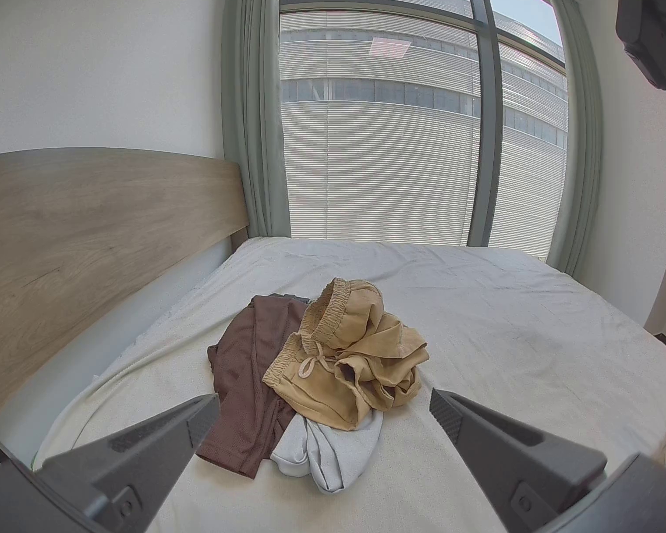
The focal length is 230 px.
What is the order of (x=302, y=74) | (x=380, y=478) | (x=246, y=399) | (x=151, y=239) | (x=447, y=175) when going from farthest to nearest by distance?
1. (x=447, y=175)
2. (x=302, y=74)
3. (x=151, y=239)
4. (x=246, y=399)
5. (x=380, y=478)

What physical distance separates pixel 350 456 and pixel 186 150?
3.807 feet

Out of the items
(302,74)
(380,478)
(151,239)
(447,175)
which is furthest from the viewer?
(447,175)

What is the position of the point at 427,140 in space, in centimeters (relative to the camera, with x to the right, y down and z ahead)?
(63.8, -84.4, 136.7)

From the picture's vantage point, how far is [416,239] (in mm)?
1571

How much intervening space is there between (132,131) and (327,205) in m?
1.150

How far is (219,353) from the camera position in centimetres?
39.4

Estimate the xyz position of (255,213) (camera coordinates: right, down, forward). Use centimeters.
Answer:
(-47.9, -33.5, 134.8)

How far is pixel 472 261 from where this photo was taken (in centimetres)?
112.1

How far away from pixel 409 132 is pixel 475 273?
1.004 m

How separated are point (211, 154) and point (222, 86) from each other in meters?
0.471

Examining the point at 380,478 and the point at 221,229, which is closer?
the point at 380,478

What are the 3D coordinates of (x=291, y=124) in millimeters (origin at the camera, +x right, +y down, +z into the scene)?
(-259, -920, 1326)

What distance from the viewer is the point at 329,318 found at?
1.155ft

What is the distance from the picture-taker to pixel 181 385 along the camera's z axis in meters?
0.345

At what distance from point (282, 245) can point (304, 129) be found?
78.6cm

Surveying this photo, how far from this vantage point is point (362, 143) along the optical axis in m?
1.375

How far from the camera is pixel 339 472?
20.1 cm

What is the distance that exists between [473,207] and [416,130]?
2.233 feet

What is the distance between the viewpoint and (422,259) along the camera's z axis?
110.1 centimetres

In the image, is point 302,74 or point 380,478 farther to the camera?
point 302,74

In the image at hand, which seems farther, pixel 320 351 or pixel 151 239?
pixel 151 239

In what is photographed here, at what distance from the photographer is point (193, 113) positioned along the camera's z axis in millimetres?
829
